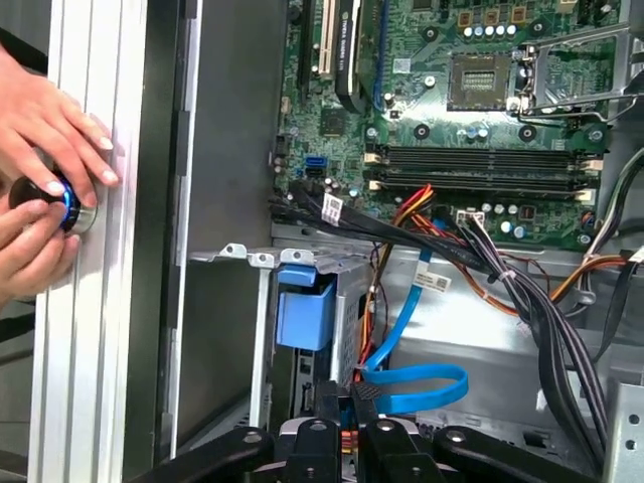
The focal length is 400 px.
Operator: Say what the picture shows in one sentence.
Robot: The picture shows the inside of an open computer case with a green circuit board and bundled cables, a black gripper at the bottom edge, and a person's hands holding a round object against a silver metal bar on the left.
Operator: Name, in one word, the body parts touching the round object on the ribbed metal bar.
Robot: Hands
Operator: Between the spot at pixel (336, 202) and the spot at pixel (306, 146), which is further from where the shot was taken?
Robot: The spot at pixel (306, 146)
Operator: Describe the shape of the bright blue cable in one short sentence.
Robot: It is a flat, ribbon-like strip that bends back on itself in a loop.
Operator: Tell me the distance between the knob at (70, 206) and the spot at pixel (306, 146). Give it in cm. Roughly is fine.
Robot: 25 centimetres
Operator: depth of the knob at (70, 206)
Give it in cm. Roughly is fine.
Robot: 40 centimetres
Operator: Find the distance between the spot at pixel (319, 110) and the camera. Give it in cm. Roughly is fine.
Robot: 33 centimetres
